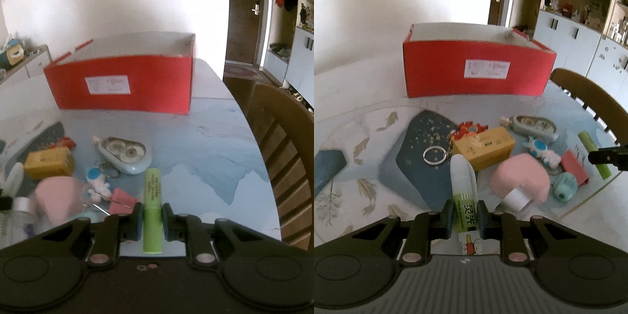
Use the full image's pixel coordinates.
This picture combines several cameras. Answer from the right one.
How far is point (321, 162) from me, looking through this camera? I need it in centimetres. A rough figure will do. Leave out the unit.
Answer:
20
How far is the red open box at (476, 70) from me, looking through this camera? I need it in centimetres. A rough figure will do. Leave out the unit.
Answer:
29
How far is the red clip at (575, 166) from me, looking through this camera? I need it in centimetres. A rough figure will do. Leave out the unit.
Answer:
22
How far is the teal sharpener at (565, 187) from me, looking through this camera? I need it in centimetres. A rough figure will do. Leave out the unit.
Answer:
19
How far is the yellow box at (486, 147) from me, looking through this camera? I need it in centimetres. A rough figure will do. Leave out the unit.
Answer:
20
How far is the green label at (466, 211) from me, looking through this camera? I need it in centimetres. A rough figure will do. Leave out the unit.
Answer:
14
